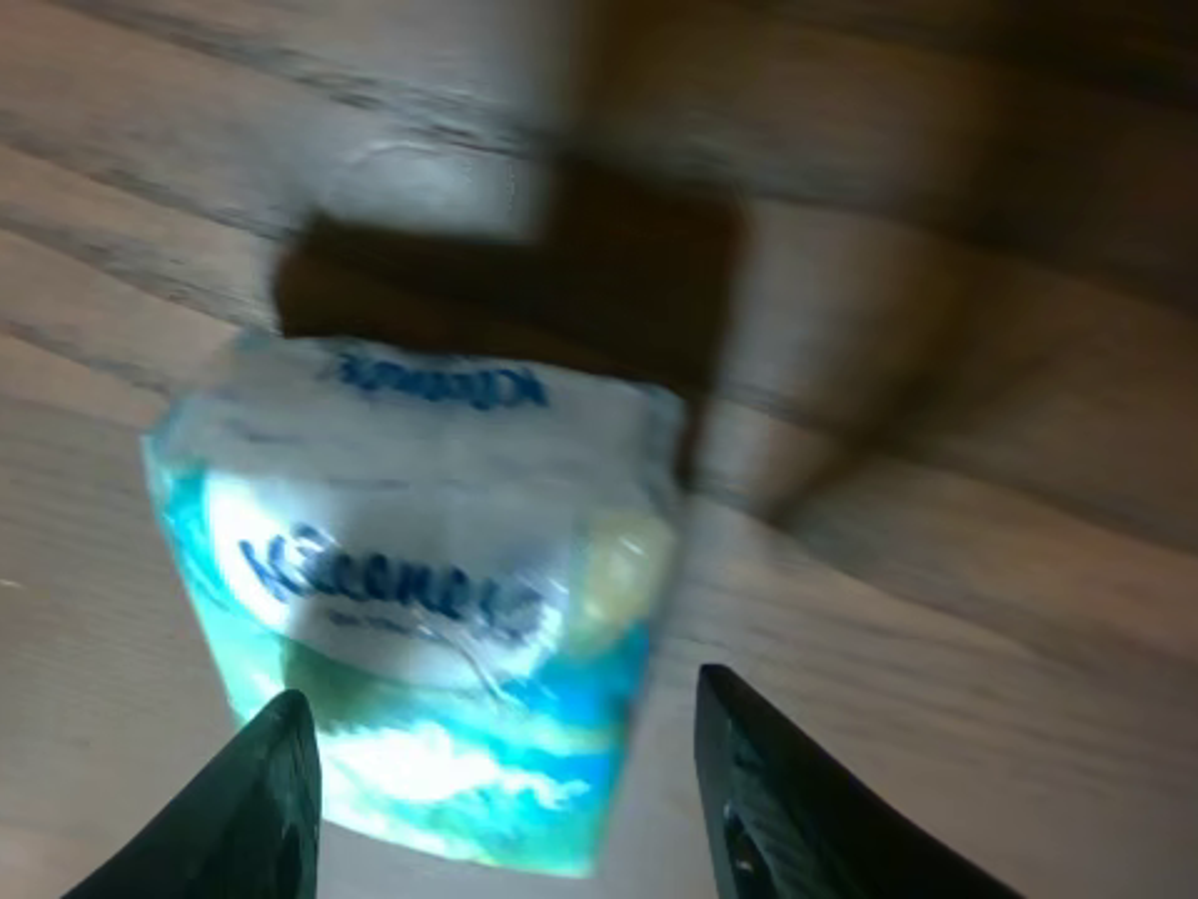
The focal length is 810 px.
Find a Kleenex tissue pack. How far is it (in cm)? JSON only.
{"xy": [415, 500], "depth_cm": 7.7}
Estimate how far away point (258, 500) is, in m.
0.080
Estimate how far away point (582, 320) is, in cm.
8.8
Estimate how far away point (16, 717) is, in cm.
19.8
